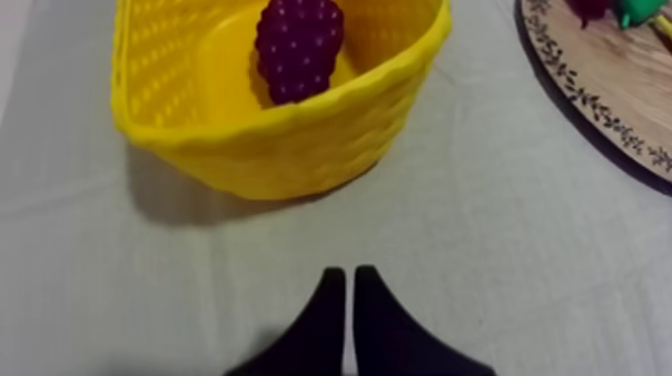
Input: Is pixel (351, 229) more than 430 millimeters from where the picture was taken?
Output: no
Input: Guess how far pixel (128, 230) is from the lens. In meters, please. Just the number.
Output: 0.301
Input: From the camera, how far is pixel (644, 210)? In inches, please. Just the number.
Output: 10.3
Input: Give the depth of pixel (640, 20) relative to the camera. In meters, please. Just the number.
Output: 0.325
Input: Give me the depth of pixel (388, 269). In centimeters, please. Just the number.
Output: 26.9
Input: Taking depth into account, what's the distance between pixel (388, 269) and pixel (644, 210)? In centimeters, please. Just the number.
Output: 20.1
